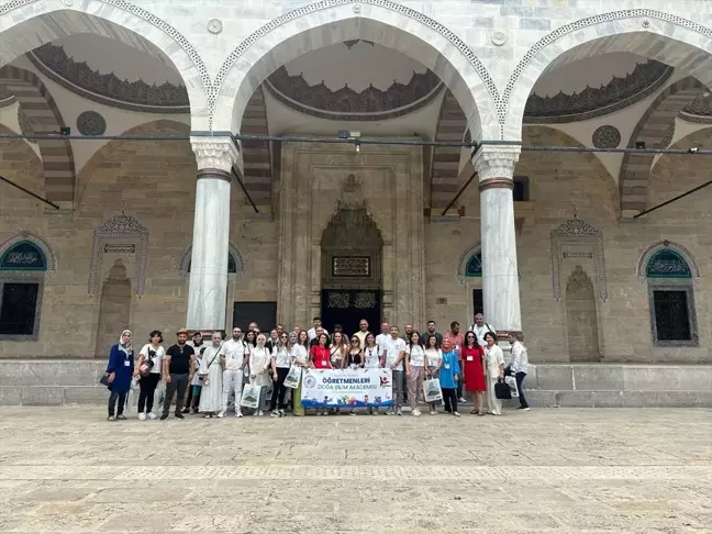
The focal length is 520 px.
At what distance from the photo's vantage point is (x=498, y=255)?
770cm

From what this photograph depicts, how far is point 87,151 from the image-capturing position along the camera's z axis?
38.7 feet

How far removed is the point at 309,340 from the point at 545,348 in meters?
6.91

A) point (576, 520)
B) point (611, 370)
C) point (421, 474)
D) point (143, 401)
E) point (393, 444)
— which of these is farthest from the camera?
point (611, 370)

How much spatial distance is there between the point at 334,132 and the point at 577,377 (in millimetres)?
7711

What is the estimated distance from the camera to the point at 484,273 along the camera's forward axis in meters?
7.95

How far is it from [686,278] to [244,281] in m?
10.4

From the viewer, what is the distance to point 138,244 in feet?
39.4

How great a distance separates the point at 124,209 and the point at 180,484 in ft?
34.0

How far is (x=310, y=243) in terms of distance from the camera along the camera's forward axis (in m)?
11.8

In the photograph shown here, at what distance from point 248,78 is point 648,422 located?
22.9ft

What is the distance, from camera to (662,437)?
15.8 feet

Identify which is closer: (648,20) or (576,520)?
(576,520)

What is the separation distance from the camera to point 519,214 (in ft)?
40.0

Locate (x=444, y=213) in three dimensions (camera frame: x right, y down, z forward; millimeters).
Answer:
(2077, -1251, 12219)

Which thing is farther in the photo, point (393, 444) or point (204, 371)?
point (204, 371)

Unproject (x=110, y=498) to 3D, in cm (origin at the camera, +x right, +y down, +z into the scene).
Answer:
(-133, 125, 282)

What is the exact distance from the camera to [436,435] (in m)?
4.92

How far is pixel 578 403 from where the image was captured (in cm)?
724

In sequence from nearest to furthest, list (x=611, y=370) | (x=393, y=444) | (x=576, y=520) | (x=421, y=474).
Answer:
(x=576, y=520)
(x=421, y=474)
(x=393, y=444)
(x=611, y=370)

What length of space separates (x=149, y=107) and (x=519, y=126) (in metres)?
8.09

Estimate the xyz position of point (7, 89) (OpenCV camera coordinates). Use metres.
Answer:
(-7.34, -3.73, 10.95)
